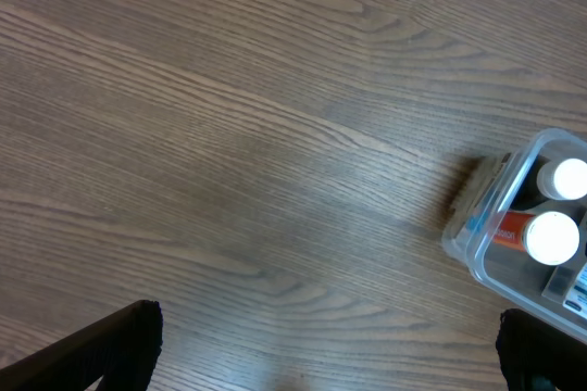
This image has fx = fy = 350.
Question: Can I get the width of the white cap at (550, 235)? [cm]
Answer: About 3.5 cm across.

